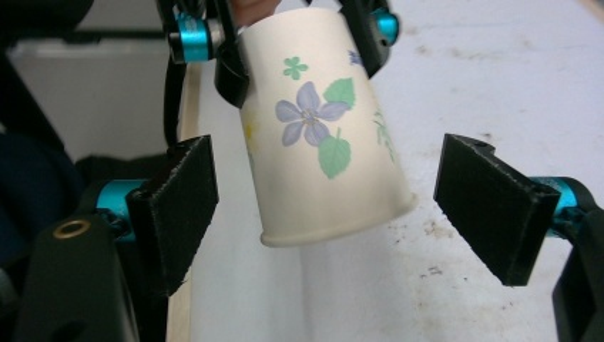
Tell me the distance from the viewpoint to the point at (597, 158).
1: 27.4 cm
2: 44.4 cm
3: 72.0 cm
1: 27.4 cm
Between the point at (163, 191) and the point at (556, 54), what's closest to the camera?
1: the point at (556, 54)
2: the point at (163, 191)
2: the point at (163, 191)
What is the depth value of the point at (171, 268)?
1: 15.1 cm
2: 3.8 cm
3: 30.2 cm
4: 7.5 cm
4: 7.5 cm
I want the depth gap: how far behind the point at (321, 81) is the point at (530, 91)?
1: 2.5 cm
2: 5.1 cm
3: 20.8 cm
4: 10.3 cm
3: 20.8 cm
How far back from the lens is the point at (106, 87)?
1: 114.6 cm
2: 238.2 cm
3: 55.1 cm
1: 114.6 cm
